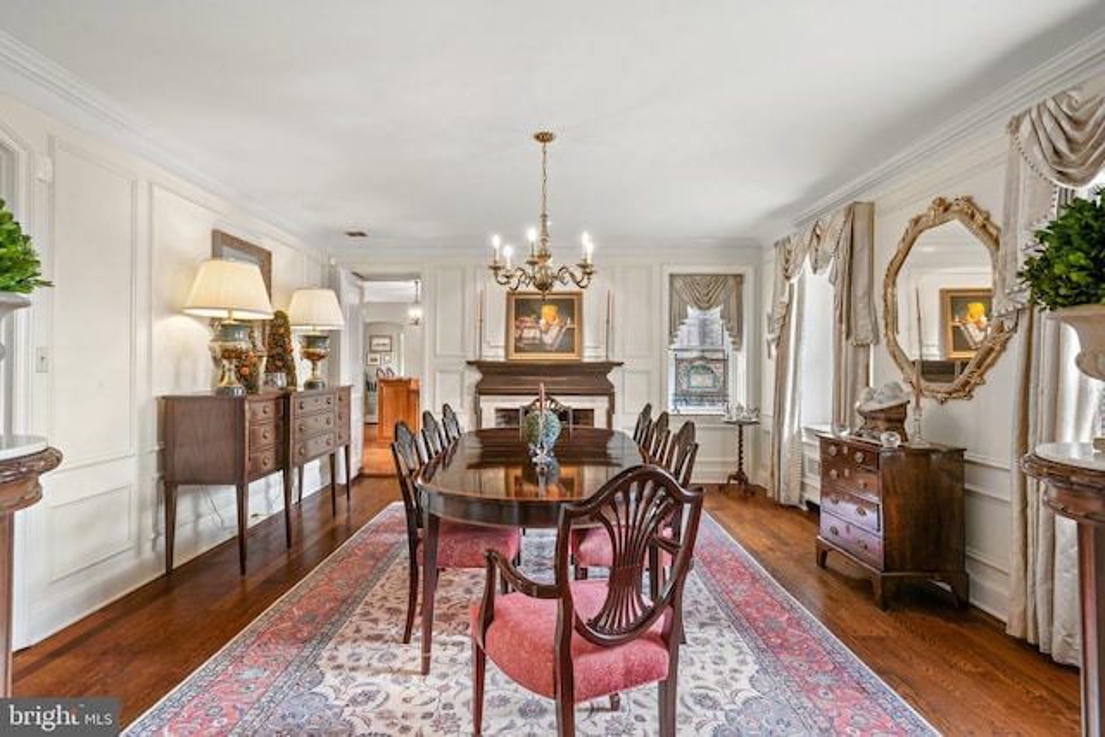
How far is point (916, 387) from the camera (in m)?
3.38
